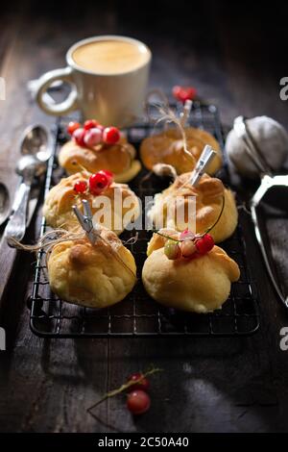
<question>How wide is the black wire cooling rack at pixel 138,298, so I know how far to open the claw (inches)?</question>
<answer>approximately 6.8 inches</answer>
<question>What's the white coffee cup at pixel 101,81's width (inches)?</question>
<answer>approximately 3.3 inches</answer>
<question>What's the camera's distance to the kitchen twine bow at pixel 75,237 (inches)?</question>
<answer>approximately 21.4 inches</answer>
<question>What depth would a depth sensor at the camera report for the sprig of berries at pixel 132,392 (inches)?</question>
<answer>approximately 19.6 inches</answer>
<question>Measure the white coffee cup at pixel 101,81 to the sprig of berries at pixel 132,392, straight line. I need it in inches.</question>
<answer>approximately 11.6 inches</answer>
